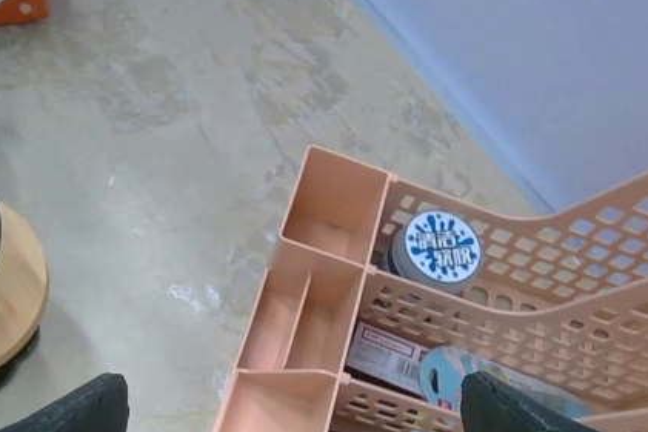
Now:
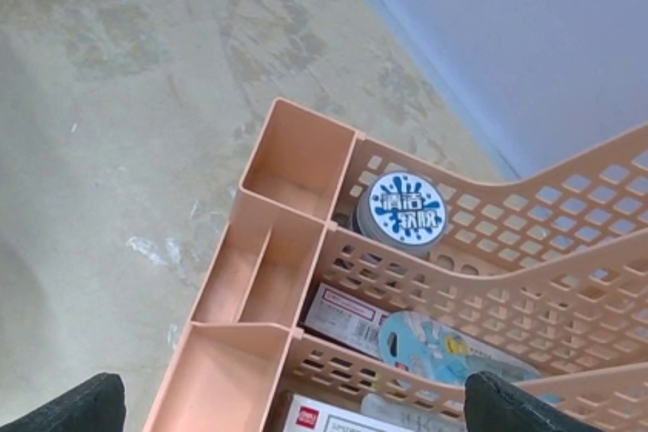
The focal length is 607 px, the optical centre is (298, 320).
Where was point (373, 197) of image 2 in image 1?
[408, 237]
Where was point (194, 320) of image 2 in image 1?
[240, 367]
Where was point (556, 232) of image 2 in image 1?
[590, 262]
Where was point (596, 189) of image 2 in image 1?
[630, 220]
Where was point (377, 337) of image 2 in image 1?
[418, 373]
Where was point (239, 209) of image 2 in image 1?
[278, 256]
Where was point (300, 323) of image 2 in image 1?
[345, 367]
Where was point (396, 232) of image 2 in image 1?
[433, 271]
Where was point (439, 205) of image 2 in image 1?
[473, 241]
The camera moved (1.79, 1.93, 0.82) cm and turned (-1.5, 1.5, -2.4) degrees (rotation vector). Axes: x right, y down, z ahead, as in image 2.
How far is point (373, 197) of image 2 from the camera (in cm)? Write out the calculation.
Match in image 1: (408, 237)
Lens distortion: small
Corrected for the turn = (408, 237) rotated by (1.5, -1.5, 2.4) degrees = (396, 226)
Disparity in y = 226 − 197 = 29 px
Pixels from centre = 226 − 320 = -94 px
Depth = (focal length × move down − pixels from centre × move ahead) / disparity = (607 × 1.93 − (-94) × 0.82) / 29 = (1171.51 − (-77.08)) / 29 = 1248.59 / 29 = 43.1 cm
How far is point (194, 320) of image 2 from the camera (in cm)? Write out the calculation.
Match in image 1: (240, 367)
Lens distortion: small
Corrected for the turn = (240, 367) rotated by (1.5, -1.5, 2.4) degrees = (222, 348)
Disparity in x = 222 − 194 = 28 px
Pixels from centre = 222 − 298 = -76 px
Depth = (focal length × move right − pixels from centre × move ahead) / disparity = (607 × 1.79 − (-76) × 0.82) / 28 = (1086.53 − (-62.32)) / 28 = 1148.85 / 28 = 41.0 cm
